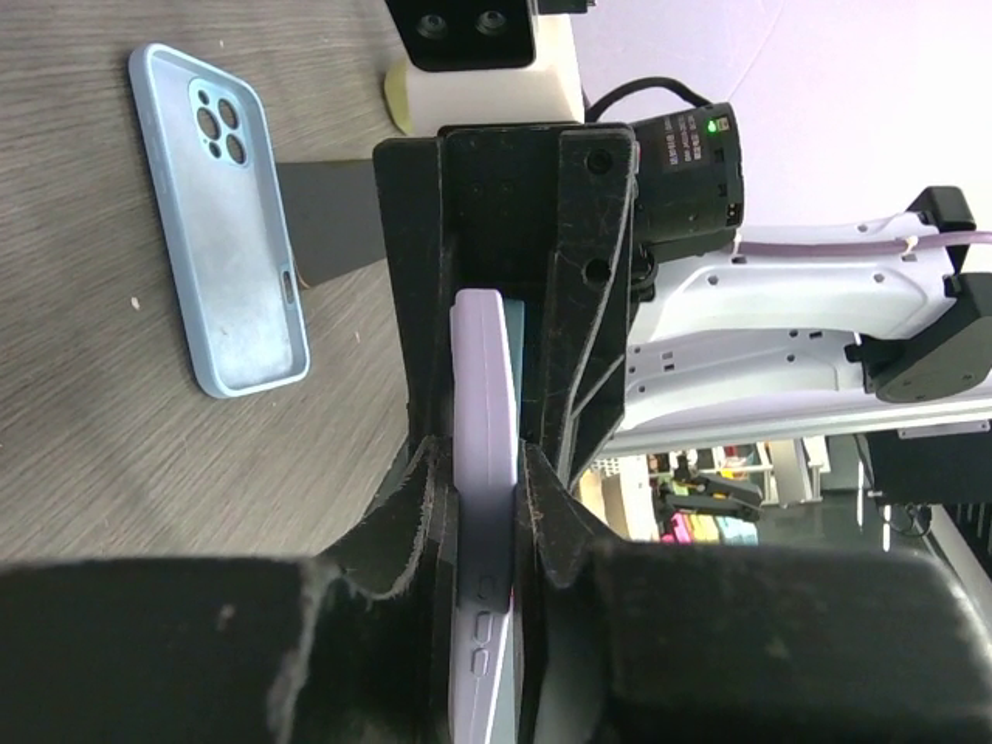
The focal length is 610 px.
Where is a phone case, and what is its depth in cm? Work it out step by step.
Pixel: (205, 130)
Edges: (188, 56), (260, 390)
Size in pixels = √((260 − 188)² + (390 − 56)²) = 342 px
Physical size ≈ 16.7 cm
Depth = focal length × physical size / size in pixels = 610 × 16.7 / 342 = 29.8 cm
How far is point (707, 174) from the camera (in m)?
0.278
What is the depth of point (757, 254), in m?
0.339
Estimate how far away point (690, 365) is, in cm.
46.1
